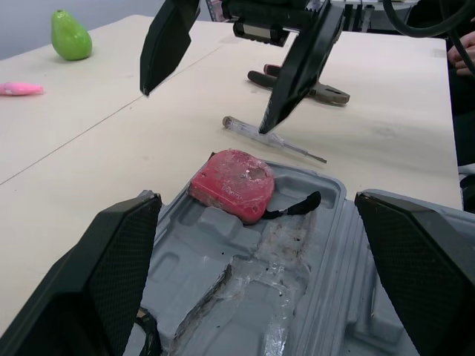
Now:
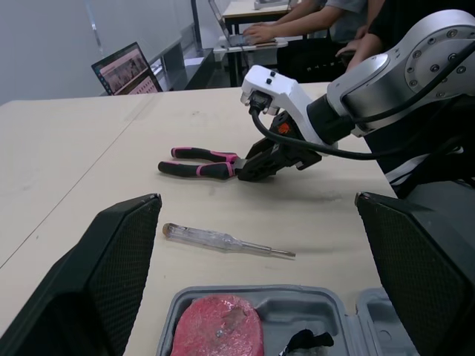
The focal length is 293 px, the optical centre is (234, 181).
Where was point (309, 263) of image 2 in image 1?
[333, 167]
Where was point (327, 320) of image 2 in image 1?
[329, 202]
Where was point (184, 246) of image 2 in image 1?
[236, 134]
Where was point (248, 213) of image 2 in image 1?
[297, 124]
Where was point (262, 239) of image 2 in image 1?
[301, 143]
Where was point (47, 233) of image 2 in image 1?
[140, 107]
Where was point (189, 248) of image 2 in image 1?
[239, 136]
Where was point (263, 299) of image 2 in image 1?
[282, 174]
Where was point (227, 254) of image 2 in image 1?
[267, 146]
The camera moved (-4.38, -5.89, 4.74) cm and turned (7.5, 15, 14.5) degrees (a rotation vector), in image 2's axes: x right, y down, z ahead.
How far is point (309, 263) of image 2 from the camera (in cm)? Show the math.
Match in image 1: (333, 167)
Lens distortion: small
Corrected for the turn = (333, 167) rotated by (-7.5, -15, -14.5) degrees = (252, 191)
Shift in y = 191 − 263 = -72 px
Pixels from centre = 191 − 181 = 10 px
Depth = (focal length × move down − pixels from centre × move ahead) ÷ shift = (293 × (-5.89) − 10 × 4.74) ÷ (-72) = (-1725.77 − 47.4) ÷ (-72) = -1773.17 ÷ (-72) = 24.6 cm
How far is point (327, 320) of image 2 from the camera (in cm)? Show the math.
Match in image 1: (329, 202)
Lens distortion: small
Corrected for the turn = (329, 202) rotated by (-7.5, -15, -14.5) degrees = (257, 225)
Shift in y = 225 − 320 = -95 px
Pixels from centre = 225 − 181 = 44 px
Depth = (focal length × move down − pixels from centre × move ahead) ÷ shift = (293 × (-5.89) − 44 × 4.74) ÷ (-95) = (-1725.77 − 208.56) ÷ (-95) = -1934.33 ÷ (-95) = 20.4 cm
